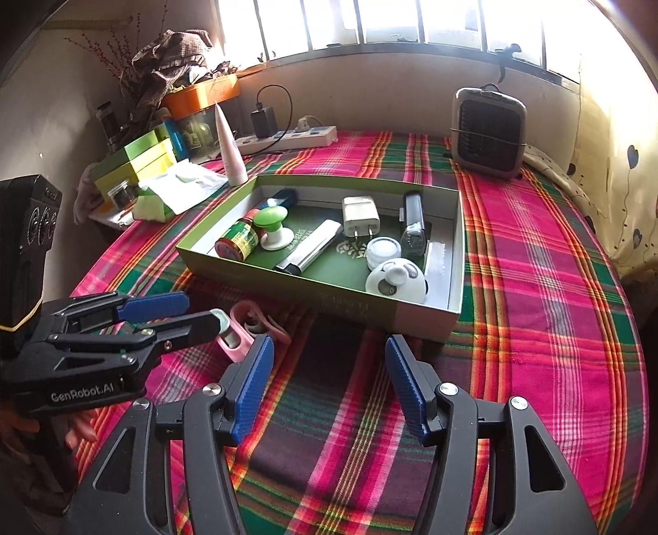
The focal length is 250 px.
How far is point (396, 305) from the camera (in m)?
0.14
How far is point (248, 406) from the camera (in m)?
0.08
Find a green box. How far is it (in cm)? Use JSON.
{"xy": [142, 143], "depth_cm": 47.6}
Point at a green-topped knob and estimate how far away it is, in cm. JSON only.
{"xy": [270, 218], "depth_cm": 22.3}
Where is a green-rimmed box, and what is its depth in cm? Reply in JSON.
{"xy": [323, 287], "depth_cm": 15.7}
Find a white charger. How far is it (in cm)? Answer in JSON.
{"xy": [360, 214], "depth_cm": 22.6}
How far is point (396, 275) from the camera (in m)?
0.17
